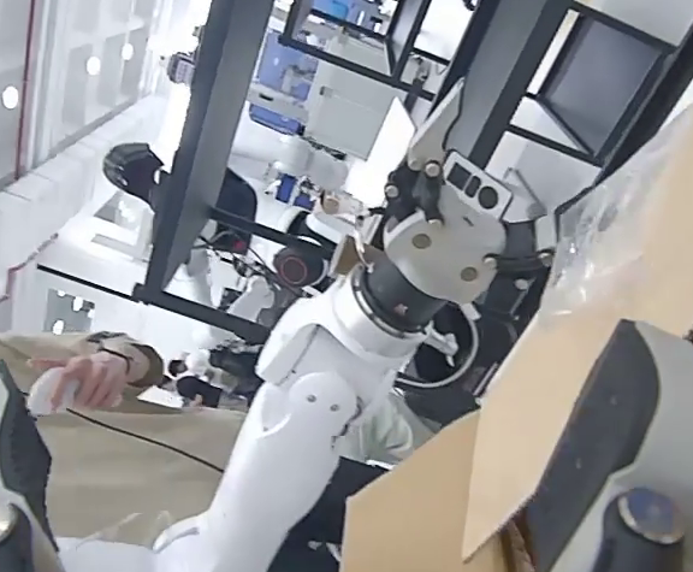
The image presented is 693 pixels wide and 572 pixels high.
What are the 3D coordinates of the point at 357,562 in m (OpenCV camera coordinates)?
(0.006, 0.163, 0.334)

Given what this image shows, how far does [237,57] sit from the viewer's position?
2.527ft

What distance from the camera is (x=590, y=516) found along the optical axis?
0.076 m

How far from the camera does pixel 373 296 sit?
401 mm

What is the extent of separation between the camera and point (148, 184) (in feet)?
5.674

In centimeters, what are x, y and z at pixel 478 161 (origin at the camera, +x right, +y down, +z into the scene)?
(15.6, -14.1, 70.3)

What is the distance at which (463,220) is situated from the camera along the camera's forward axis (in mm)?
359

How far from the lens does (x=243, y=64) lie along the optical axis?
0.839m

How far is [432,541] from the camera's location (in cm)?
30.1

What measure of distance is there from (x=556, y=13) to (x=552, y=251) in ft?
1.317

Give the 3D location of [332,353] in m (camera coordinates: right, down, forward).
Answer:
(-0.012, 0.055, 0.436)

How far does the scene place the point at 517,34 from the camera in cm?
67.6

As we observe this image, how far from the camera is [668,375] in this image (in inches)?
3.21
